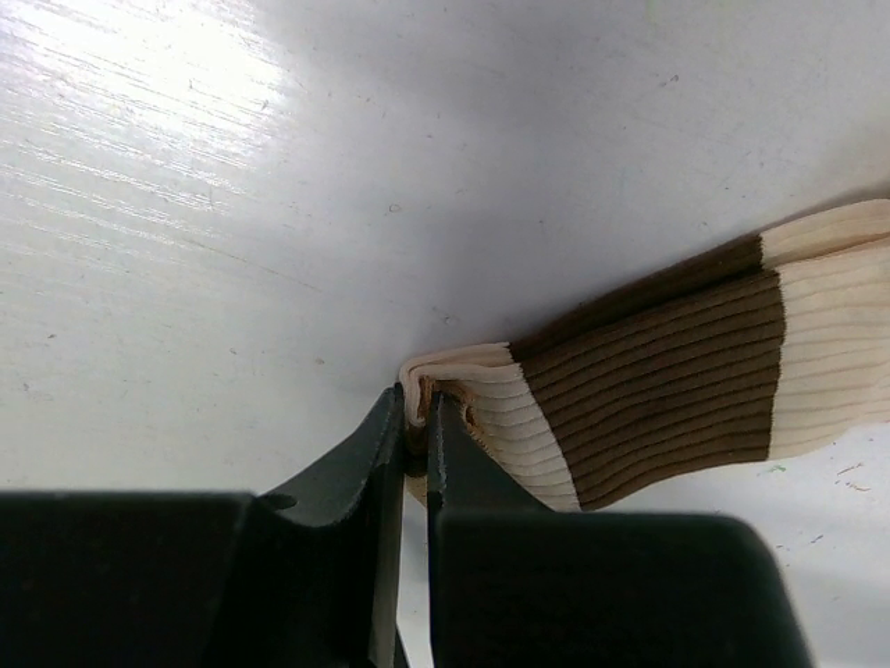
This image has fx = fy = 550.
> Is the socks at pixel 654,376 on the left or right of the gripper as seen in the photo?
right
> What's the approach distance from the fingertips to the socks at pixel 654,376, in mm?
about 8mm
